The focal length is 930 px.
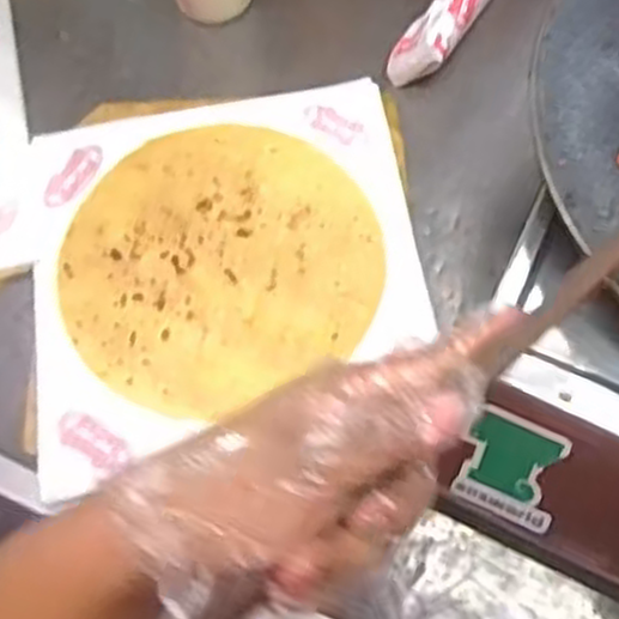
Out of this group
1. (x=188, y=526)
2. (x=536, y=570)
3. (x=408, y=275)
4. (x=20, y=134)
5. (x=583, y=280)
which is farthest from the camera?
(x=20, y=134)

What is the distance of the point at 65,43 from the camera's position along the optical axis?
72.4 cm

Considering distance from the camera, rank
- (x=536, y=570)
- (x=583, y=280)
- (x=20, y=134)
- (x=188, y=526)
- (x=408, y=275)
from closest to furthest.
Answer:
(x=188, y=526)
(x=583, y=280)
(x=536, y=570)
(x=408, y=275)
(x=20, y=134)

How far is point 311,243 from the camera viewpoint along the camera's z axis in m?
0.634

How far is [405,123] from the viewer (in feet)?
2.192

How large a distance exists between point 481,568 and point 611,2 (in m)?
0.340

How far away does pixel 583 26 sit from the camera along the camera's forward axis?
0.503m

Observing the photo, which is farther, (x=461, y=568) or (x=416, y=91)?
(x=416, y=91)

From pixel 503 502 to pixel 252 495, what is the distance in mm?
221

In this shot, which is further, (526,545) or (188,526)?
(526,545)

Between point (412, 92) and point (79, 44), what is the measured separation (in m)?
0.264

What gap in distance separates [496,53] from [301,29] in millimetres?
162

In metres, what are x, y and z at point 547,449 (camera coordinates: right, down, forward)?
(0.124, 0.072, 0.485)

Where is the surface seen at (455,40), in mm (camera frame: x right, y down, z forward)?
(107, -198, 658)

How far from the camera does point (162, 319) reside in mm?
623

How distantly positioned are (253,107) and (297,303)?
163mm

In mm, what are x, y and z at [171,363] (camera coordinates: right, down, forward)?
(-87, 33, 613)

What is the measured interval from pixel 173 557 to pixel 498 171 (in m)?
0.404

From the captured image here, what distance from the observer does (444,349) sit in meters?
0.384

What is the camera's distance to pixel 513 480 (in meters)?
0.505

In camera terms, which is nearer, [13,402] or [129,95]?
[13,402]

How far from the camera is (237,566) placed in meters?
0.336

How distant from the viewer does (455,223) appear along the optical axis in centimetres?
63.4
